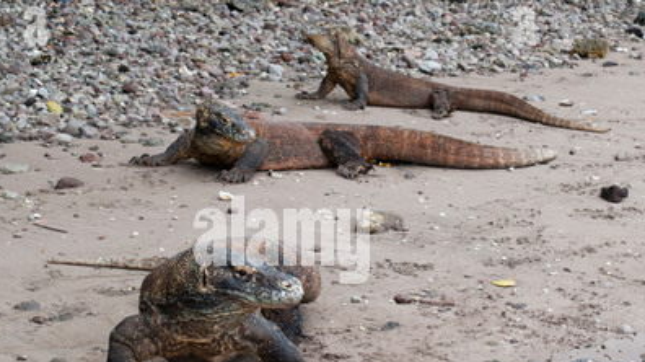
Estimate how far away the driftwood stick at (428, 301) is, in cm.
604.3
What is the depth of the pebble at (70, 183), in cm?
774.4
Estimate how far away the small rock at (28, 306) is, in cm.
555.1
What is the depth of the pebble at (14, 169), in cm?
803.9
